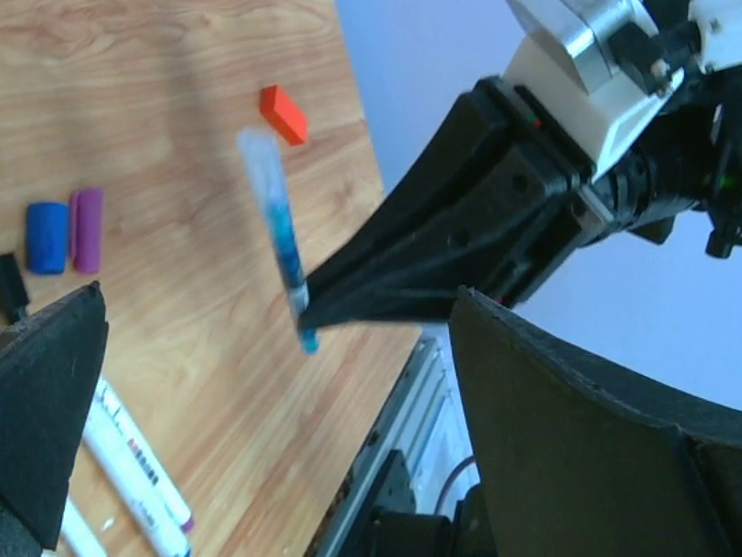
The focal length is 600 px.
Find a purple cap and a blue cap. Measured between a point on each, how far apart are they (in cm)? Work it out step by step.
Purple cap: pixel (89, 198), depth: about 28.7 cm
Blue cap: pixel (47, 214), depth: about 26.1 cm
Difference in the image plane: about 1.3 cm
Depth difference = 28.7 - 26.1 = 2.6 cm
Distance = sqrt(difference in the image plane^2 + depth difference^2) = sqrt(1.3^2 + 2.6^2) = 2.9 cm
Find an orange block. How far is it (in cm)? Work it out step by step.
Location: (283, 115)
Edge pixels: (263, 89), (304, 141)
Apparent span = sqrt((304 - 263)^2 + (141 - 89)^2) = 66 px
Real span: about 5.3 cm
Depth = focal length * real span / apparent span = 600 * 5.3 / 66 = 48.2 cm
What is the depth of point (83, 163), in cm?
29.9
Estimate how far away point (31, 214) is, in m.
0.261
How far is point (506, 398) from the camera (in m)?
0.112
